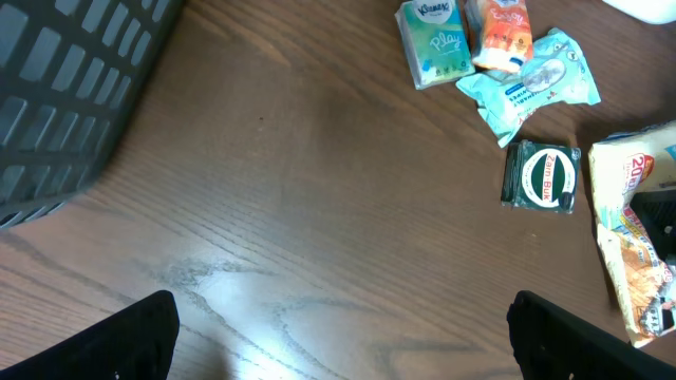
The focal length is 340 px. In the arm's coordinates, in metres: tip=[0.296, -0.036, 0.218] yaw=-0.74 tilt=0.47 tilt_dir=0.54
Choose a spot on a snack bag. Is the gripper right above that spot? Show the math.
Snack bag: pixel (499, 21)
Going straight down, the gripper lands at: (303, 223)
Error right in the picture ~ 0.160 m
Error up in the picture ~ 0.177 m
Picture right, in the arm's axes = (cos(yaw), sin(yaw)) = (cos(-0.74), sin(-0.74)) = (0.738, -0.674)
Picture up, in the arm's axes = (-sin(yaw), cos(yaw)) = (0.674, 0.738)
Move = error right * picture right + error up * picture up = 0.160 * (0.738, -0.674) + 0.177 * (0.674, 0.738) = (0.237, 0.023) m
Target = tip + move = (0.296, -0.036) + (0.237, 0.023) = (0.533, -0.013) m
Distance to move = sqrt(0.237**2 + 0.023**2) = 0.238 m
Lined up (within 0.02 m)? 0.238 >= 0.02, so no
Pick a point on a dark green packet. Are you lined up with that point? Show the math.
Dark green packet: pixel (543, 165)
Going straight down, the gripper lands at: (303, 223)
Error right in the picture ~ 0.223 m
Error up in the picture ~ 0.059 m
Picture right, in the arm's axes = (cos(yaw), sin(yaw)) = (cos(-0.74), sin(-0.74)) = (0.738, -0.674)
Picture up, in the arm's axes = (-sin(yaw), cos(yaw)) = (0.674, 0.738)
Move = error right * picture right + error up * picture up = 0.223 * (0.738, -0.674) + 0.059 * (0.674, 0.738) = (0.204, -0.107) m
Target = tip + move = (0.296, -0.036) + (0.204, -0.107) = (0.500, -0.143) m
Distance to move = sqrt(0.204**2 + (-0.107)**2) = 0.230 m
Lined up (within 0.02 m)? 0.230 >= 0.02, so no
